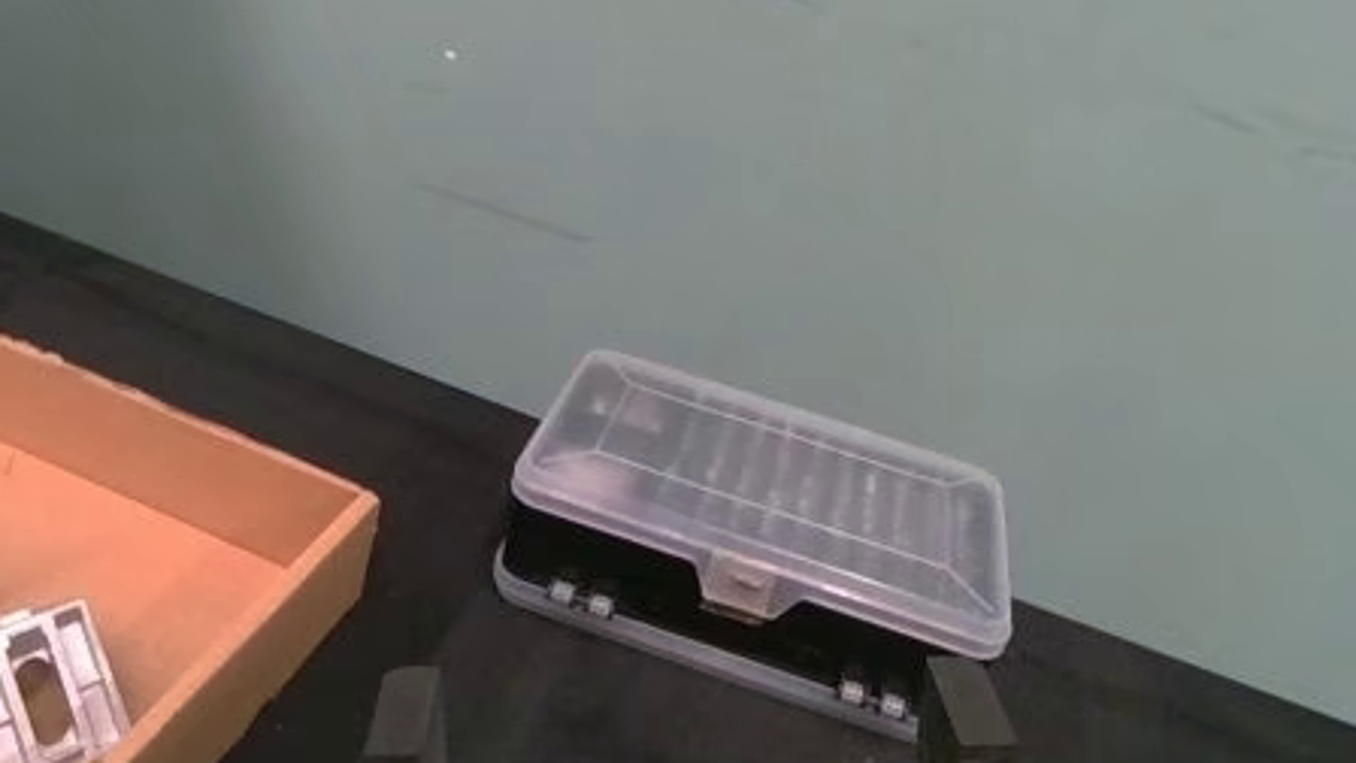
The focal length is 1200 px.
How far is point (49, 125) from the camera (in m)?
0.87
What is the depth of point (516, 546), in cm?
37.4
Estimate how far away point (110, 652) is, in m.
0.33
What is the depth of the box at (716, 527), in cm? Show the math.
True size ≈ 15.4 cm
Opposite edges: (518, 461), (1009, 625)
Size in pixels = √((1009 − 518)² + (625 − 461)²) = 518 px
Depth = focal length × true size / size in pixels = 1200 × 15.4 / 518 = 35.7 cm
